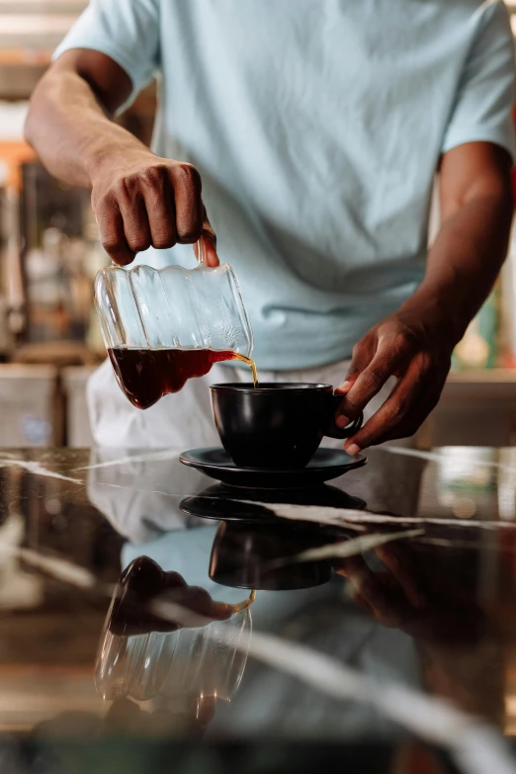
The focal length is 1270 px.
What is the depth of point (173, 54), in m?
1.45
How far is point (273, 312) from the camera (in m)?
1.41
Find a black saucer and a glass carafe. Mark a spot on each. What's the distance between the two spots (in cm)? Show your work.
Black saucer: at (268, 476), depth ≈ 99.4 cm
Glass carafe: at (170, 324), depth ≈ 111.1 cm
Offset across the image ≈ 15.1 cm
Depth offset = 111.1 − 99.4 = 11.7 cm
Straight-line distance = √(offset across the image² + depth offset²) = √(15.1² + 11.7²) = 19.1 cm
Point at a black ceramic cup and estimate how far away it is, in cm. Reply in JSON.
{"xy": [276, 422], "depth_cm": 98.3}
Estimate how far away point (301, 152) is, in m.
1.43
